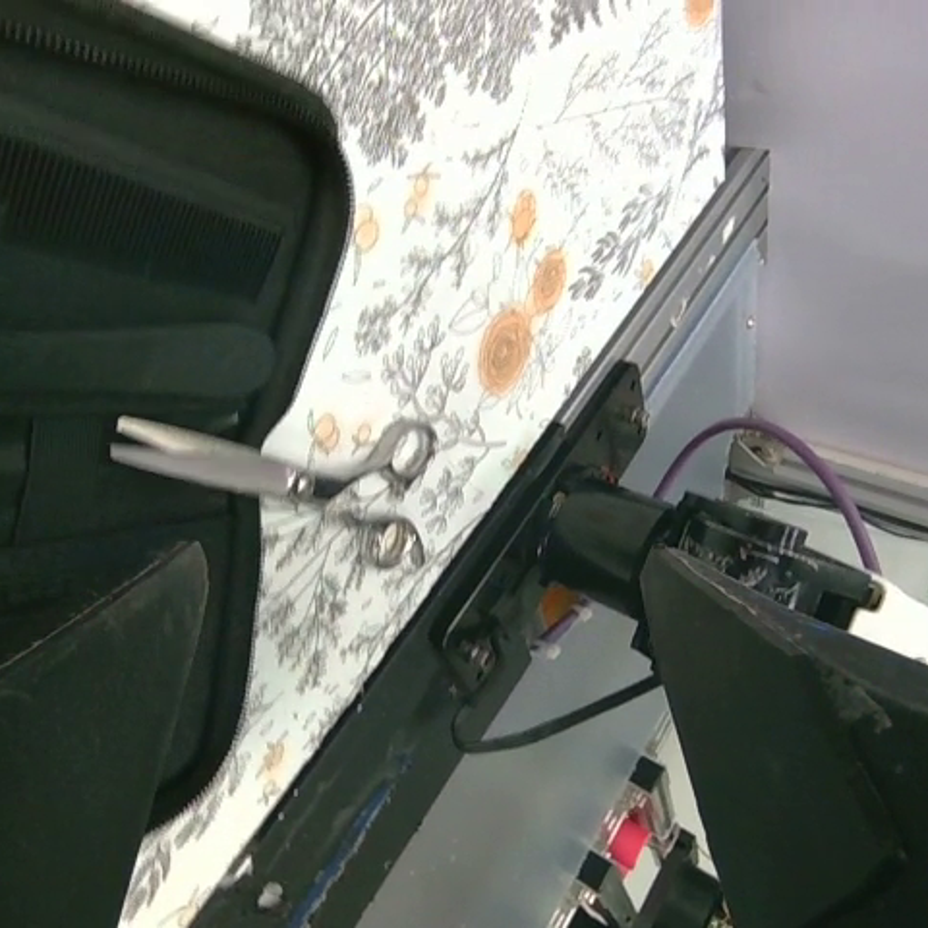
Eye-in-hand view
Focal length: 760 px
Question: Figure out whether the scissors lies left or right of the hand.
Answer: Left

Question: Report the distance the scissors lies ahead of the fingertips along the gripper's heading.
Answer: 2.1 inches

Question: Is the gripper currently to the right of the black case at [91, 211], so that it must move left? Reply YES or NO.
Answer: YES

Question: Along the approach vector, what's the offset from the TCP to the black case?
Answer: 2.5 inches

